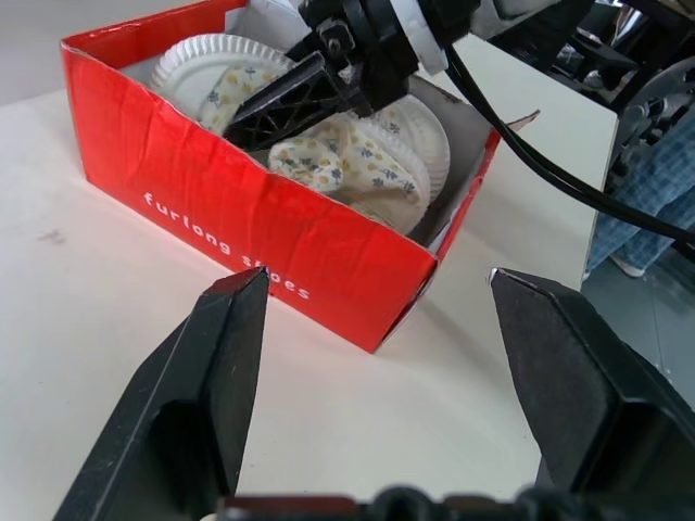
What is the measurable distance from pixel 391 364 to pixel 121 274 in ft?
0.468

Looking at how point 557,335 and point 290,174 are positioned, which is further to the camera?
point 290,174

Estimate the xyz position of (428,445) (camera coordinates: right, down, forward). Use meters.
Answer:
(0.038, 0.086, 0.200)

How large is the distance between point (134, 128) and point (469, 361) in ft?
0.684

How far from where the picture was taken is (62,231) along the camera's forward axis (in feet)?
0.704

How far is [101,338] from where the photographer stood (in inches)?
7.39

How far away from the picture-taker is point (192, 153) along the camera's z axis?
192mm

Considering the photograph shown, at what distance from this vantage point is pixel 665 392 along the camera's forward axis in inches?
2.37

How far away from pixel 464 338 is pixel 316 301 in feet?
0.301

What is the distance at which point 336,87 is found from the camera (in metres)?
0.199

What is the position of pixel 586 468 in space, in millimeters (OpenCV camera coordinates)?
(37, 32, 66)

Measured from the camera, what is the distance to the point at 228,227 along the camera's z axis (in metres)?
0.212

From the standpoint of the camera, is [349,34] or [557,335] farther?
[349,34]

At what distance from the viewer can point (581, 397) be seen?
0.218 ft

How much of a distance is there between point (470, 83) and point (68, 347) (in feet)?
0.746

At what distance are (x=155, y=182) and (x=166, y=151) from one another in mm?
24

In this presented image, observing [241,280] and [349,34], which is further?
[349,34]

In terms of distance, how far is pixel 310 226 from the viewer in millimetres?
189

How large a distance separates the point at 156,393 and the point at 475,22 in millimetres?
195

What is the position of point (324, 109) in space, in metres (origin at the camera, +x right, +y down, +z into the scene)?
(-0.011, -0.074, 0.208)

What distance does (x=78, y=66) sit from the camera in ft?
0.624
